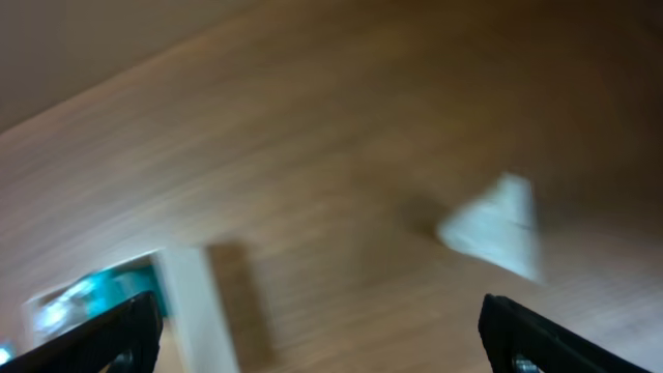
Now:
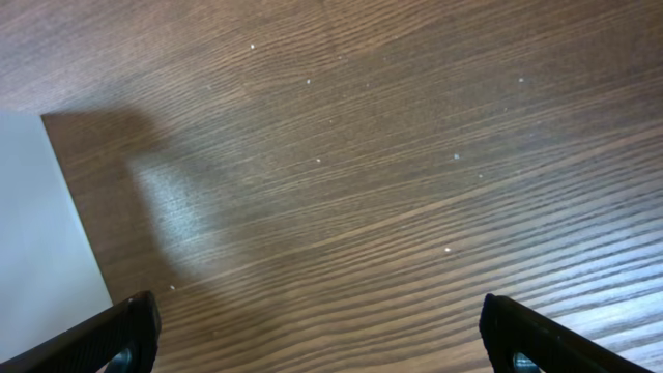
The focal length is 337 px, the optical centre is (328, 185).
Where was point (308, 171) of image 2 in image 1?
[355, 273]
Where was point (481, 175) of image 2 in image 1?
[450, 273]
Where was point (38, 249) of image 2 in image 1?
[208, 324]
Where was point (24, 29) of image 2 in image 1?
[193, 197]
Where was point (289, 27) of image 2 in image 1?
[342, 196]
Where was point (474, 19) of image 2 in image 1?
[438, 191]
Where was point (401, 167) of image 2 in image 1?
[407, 269]
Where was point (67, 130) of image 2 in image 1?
[214, 252]
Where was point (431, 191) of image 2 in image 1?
[424, 282]
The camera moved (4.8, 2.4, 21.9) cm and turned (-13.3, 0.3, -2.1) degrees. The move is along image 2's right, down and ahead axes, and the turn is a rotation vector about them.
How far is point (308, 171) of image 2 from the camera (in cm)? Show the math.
In image 1: (355, 273)
Lens distortion: small
Without the rotation = (355, 273) rotated by (13.3, -0.3, 2.1) degrees = (351, 194)
Disparity in x = 351 − 308 = 43 px
Pixels from centre = 351 − 328 = 23 px
Depth = (focal length × move right − pixels from centre × move ahead) ÷ disparity = (337 × 4.8 − 23 × 21.9) ÷ 43 = (1617.6 − 503.7) ÷ 43 = 1113.9 ÷ 43 = 25.9 cm
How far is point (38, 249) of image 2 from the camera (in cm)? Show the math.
In image 1: (208, 324)
Lens distortion: small
Without the rotation = (208, 324) rotated by (13.3, -0.3, 2.1) degrees = (210, 235)
Disparity in x = 210 − 38 = 172 px
Pixels from centre = 210 − 328 = -118 px
Depth = (focal length × move right − pixels from centre × move ahead) ÷ disparity = (337 × 4.8 − (-118) × 21.9) ÷ 172 = (1617.6 − (-2584.2)) ÷ 172 = 4201.8 ÷ 172 = 24.4 cm
